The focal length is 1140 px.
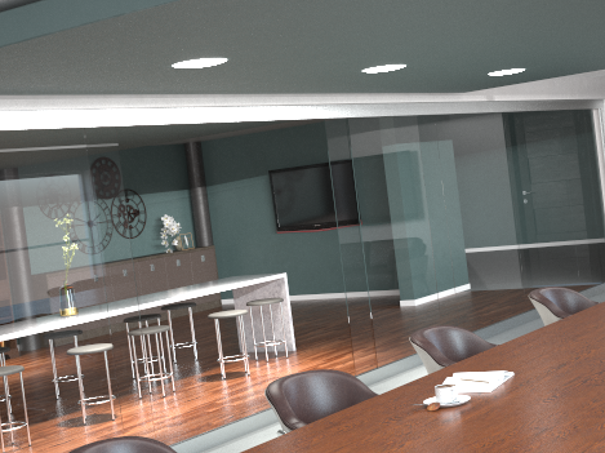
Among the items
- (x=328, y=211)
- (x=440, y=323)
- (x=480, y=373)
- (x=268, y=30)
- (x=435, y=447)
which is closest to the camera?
(x=435, y=447)

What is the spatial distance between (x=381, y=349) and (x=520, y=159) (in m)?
2.97

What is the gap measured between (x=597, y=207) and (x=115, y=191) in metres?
6.90

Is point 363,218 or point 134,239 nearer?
point 363,218

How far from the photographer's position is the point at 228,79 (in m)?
5.98

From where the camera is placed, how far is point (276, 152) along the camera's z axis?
1478 centimetres

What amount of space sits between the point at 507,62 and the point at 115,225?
2615mm

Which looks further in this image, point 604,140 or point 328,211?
point 328,211

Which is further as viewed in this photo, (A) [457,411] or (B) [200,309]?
(B) [200,309]

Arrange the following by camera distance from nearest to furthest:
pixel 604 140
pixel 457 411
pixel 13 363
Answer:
pixel 457 411
pixel 13 363
pixel 604 140

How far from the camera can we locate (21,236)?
5.61m

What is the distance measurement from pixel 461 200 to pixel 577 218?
2407 millimetres

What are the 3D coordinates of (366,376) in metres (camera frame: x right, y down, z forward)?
(0.45, 1.04, 7.97)

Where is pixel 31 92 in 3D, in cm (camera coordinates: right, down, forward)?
(-129, -64, 546)

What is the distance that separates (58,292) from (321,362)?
3.90m

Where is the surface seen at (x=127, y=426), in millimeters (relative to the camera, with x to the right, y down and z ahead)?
(-936, 1067, 6103)

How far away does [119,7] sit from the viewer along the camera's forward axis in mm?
3636

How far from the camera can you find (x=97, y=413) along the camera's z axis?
5.92m

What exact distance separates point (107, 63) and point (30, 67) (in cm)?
33

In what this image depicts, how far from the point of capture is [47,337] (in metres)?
5.69

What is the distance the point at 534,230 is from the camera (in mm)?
10467

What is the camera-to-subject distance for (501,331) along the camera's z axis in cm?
971

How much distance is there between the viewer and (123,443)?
334 centimetres
